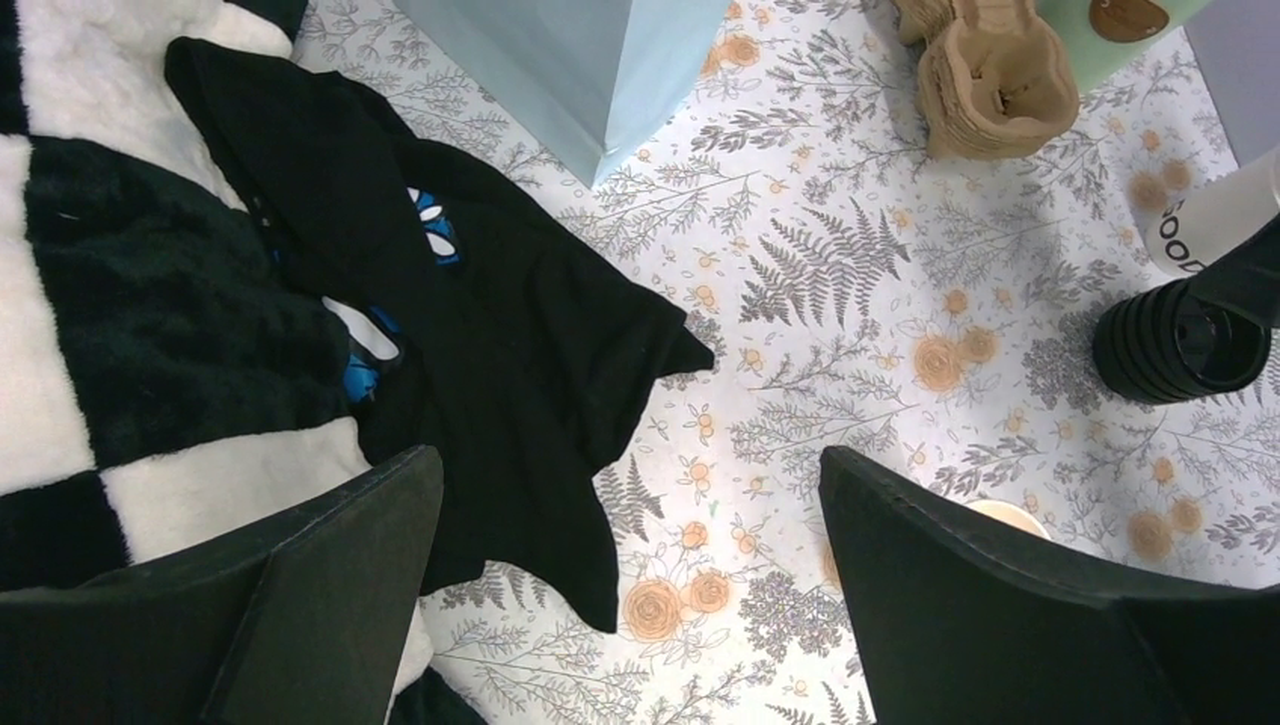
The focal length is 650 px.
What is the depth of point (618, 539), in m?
0.444
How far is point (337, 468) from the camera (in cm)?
34.2
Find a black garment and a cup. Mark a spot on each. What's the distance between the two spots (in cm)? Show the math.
Black garment: at (548, 340), depth ~ 42.6 cm
Cup: at (1179, 351), depth ~ 46.6 cm
Offset across the image ~ 45.1 cm
Depth offset = 46.6 - 42.6 = 4.0 cm
Distance = sqrt(offset across the image**2 + depth offset**2) = sqrt(45.1**2 + 4.0**2) = 45.3 cm
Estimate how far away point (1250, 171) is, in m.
0.487
